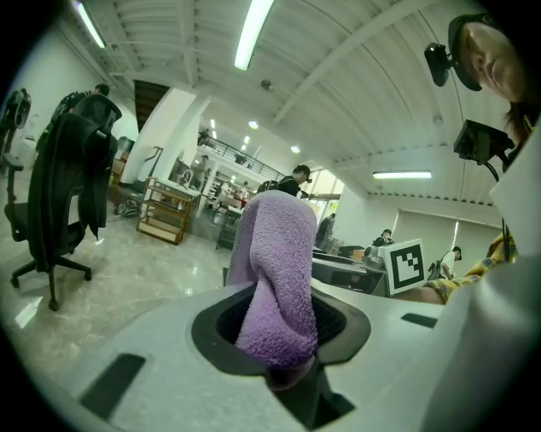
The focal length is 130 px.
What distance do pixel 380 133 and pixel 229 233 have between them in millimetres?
3322

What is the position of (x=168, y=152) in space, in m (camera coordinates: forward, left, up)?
(1.815, 1.797, 1.108)

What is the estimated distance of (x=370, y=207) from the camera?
143.32 inches

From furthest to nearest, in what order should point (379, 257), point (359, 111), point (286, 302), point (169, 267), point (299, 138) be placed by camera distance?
point (299, 138)
point (359, 111)
point (169, 267)
point (379, 257)
point (286, 302)

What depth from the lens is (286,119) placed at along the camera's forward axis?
7.724 ft

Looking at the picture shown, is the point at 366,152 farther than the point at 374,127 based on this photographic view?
Yes

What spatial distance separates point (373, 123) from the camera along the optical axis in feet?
4.750

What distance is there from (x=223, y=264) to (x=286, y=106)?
2.756m

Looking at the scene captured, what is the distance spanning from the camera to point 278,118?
7.157ft

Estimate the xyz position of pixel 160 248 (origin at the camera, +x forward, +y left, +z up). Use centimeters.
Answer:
(138.2, 143.4, -42.0)

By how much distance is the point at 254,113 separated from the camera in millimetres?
2220

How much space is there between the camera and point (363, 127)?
163.0 cm

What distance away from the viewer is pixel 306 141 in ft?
8.966

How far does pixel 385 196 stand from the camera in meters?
3.233

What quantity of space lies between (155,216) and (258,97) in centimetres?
288.9

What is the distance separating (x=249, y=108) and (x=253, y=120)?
0.838 ft

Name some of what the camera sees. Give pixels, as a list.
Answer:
- cloth (276, 272)

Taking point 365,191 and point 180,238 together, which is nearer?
point 180,238
